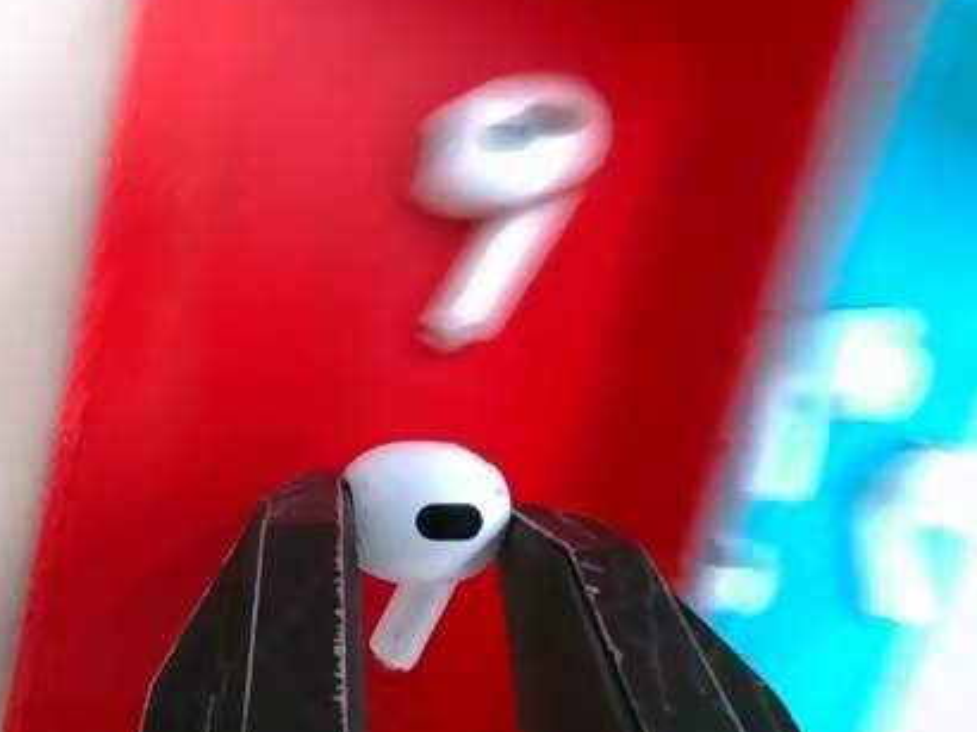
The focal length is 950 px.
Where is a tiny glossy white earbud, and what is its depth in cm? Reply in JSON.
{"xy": [506, 158], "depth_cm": 10.8}
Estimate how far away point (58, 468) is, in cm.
12.0
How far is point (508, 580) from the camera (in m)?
0.097
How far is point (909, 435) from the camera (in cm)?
14.7
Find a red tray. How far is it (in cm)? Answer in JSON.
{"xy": [268, 265], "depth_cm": 11.8}
